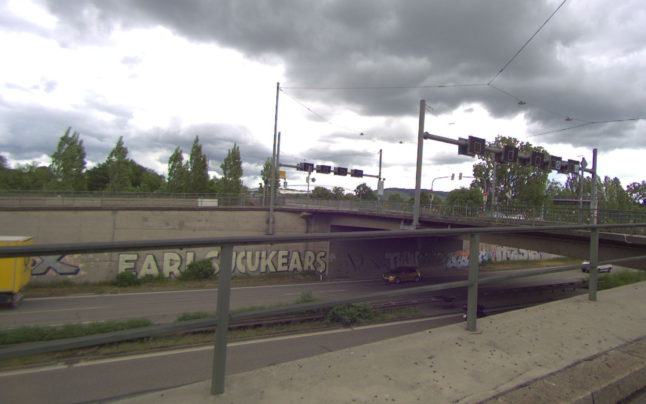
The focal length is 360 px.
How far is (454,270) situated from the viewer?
44137mm

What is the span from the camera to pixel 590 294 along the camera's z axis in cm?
3270

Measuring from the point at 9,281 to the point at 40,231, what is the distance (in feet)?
21.5

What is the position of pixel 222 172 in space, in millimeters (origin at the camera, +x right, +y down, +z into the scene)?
(-12421, -3491, 45427)

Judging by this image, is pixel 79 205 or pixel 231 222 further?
pixel 231 222

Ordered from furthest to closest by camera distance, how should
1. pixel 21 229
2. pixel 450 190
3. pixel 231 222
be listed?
pixel 450 190, pixel 231 222, pixel 21 229

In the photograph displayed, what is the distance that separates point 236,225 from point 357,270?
14.3 metres

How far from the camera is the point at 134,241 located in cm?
3010

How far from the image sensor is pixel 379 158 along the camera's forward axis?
63.8 meters

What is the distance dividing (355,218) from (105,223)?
820 inches

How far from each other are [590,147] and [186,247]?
41.5 meters

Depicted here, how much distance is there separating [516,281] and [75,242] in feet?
134

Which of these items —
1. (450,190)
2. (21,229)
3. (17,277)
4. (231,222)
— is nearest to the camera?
(17,277)

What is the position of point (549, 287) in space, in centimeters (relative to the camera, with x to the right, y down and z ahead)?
(2178, 787, 3431)

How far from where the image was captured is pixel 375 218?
31548 mm

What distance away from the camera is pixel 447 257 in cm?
4793

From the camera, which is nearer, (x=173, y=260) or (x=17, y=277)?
(x=17, y=277)

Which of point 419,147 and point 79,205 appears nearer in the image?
point 419,147

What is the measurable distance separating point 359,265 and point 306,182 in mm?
11078

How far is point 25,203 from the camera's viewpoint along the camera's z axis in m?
26.7

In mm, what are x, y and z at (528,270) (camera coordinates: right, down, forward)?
(26751, 8616, 46451)

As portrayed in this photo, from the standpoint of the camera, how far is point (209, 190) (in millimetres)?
50331

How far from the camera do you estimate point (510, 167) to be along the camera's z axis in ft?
253
